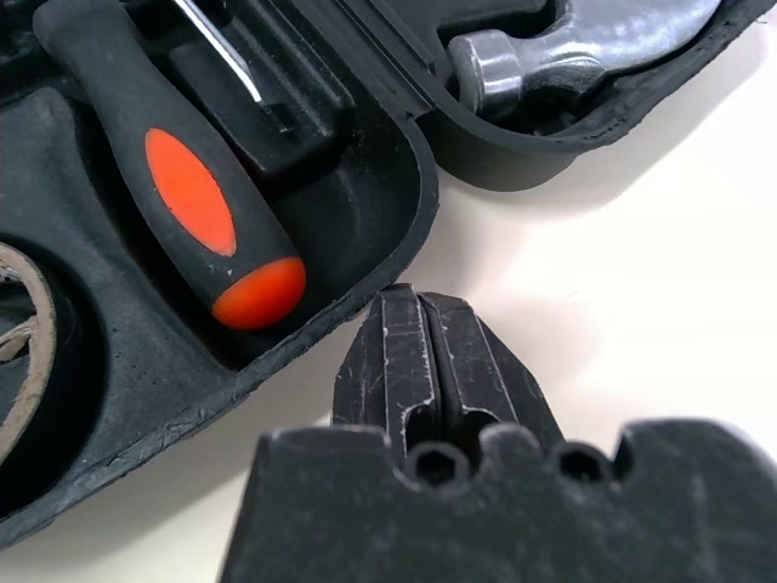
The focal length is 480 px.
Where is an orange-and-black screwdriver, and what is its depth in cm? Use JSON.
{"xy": [211, 221], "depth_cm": 11.1}
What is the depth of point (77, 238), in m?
0.12
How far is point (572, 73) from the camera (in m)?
0.14
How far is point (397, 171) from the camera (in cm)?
12.7
